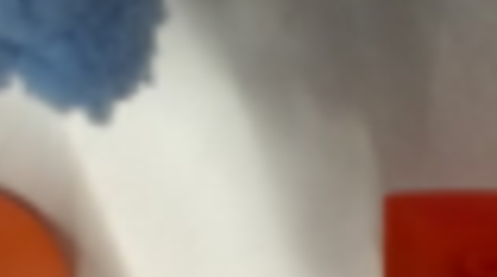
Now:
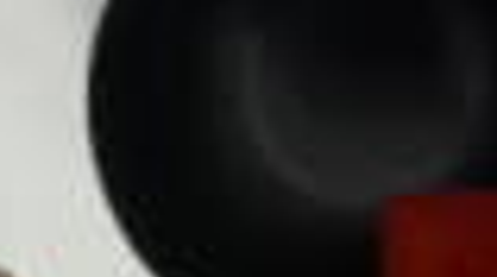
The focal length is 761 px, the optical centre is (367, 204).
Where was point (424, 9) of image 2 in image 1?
out of view
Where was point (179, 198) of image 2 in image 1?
out of view
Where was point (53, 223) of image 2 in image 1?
out of view
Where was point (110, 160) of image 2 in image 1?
out of view
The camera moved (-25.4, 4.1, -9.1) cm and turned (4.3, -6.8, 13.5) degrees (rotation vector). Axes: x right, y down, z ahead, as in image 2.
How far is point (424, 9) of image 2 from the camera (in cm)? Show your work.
In image 1: out of view, so can't triangulate
Depth by eye ≈ 28.4 cm
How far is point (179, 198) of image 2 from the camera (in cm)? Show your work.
In image 1: out of view, so can't triangulate
Depth by eye ≈ 27.2 cm
